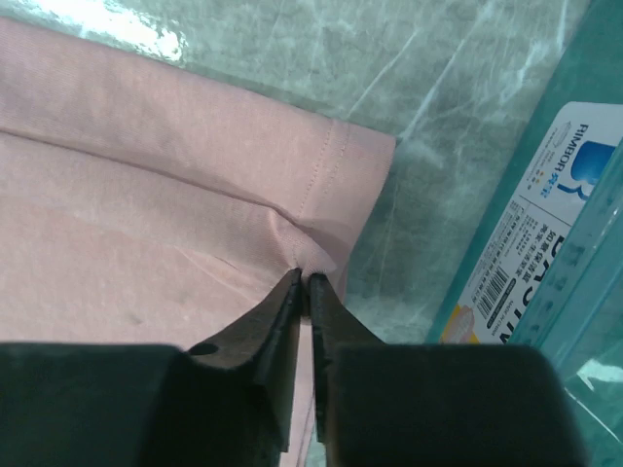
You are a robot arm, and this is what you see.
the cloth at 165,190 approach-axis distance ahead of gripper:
28 mm
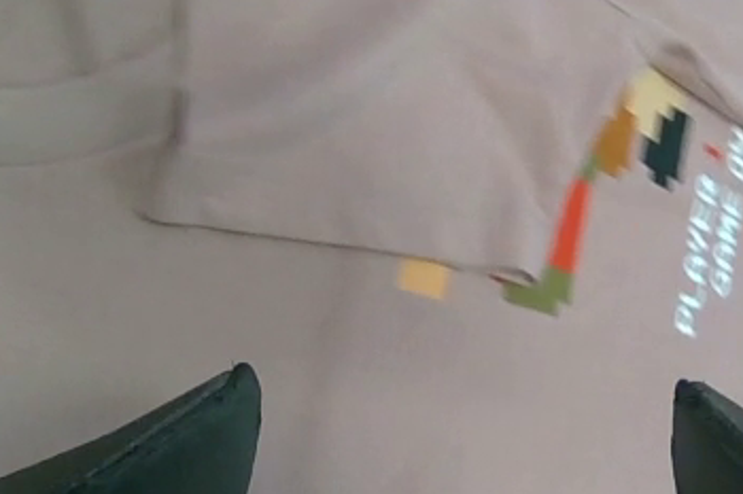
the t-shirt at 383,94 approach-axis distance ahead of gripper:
162 mm
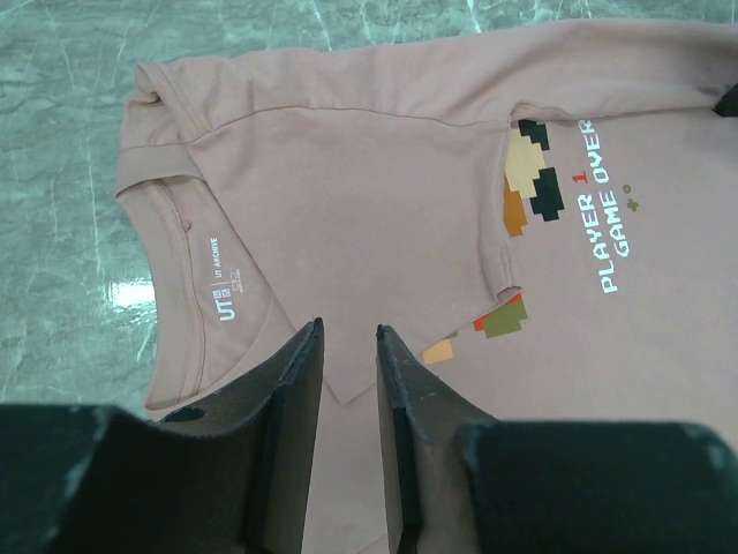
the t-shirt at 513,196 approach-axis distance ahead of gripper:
186 mm
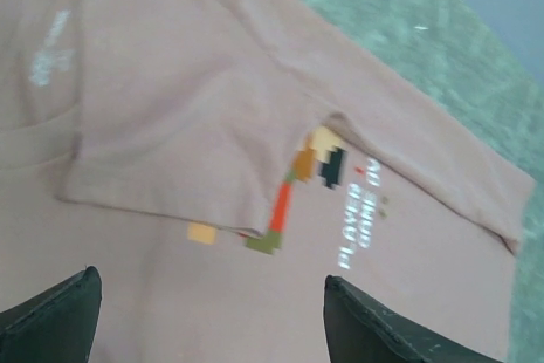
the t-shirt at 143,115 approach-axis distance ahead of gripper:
170 mm
